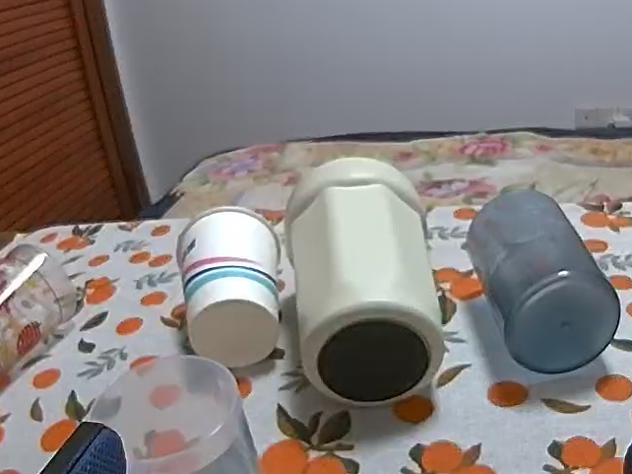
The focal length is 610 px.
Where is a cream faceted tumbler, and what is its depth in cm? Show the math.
Location: (371, 342)
Edge pixels: (296, 290), (431, 271)
Size in pixels = √((431 − 296)² + (290 − 271)²) = 136 px
Physical size ≈ 6.7 cm
Distance from the camera = focal length × physical size ÷ size in pixels = 610 × 6.7 ÷ 136 = 30.1 cm
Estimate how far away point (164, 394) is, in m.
0.204
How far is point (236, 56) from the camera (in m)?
2.231
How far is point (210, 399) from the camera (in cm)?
20.1
